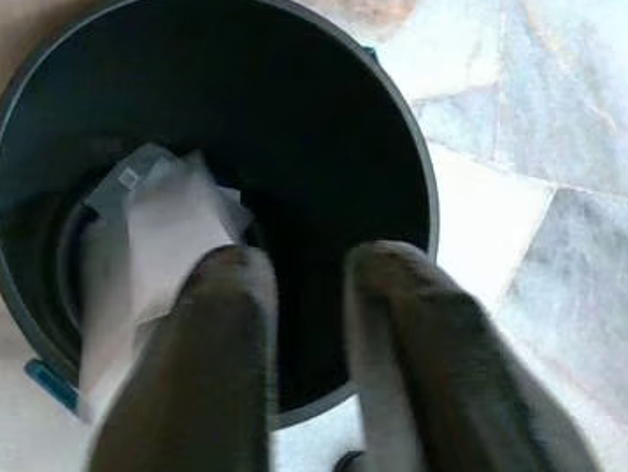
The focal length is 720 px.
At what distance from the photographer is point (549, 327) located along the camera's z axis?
80.9 centimetres

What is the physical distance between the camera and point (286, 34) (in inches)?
19.69

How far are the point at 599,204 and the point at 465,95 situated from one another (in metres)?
0.205

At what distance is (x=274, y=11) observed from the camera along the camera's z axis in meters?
0.482

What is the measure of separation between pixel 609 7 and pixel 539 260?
37.1cm

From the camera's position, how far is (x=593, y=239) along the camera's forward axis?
855 millimetres

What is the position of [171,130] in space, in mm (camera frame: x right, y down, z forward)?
(-136, -99, 663)

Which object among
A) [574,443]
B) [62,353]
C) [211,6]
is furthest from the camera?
[211,6]

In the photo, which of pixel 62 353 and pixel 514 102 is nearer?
pixel 62 353

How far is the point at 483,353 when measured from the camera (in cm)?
7.0

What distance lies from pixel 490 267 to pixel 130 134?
416mm

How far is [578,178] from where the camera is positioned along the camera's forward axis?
869 millimetres

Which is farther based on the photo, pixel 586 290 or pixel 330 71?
pixel 586 290

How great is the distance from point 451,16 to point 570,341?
1.325 feet

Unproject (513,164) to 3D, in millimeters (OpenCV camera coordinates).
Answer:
(229, -84, 845)

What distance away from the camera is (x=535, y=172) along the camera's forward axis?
33.54 inches

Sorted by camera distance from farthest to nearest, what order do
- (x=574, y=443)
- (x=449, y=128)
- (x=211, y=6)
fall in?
(x=449, y=128), (x=211, y=6), (x=574, y=443)

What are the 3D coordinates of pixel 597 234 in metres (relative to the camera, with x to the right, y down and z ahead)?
(0.329, -0.002, 0.859)

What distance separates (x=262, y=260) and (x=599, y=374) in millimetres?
798

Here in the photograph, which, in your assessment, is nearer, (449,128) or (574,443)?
(574,443)

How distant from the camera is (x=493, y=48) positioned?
2.880 ft

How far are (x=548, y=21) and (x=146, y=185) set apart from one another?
558mm

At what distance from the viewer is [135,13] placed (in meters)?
0.455
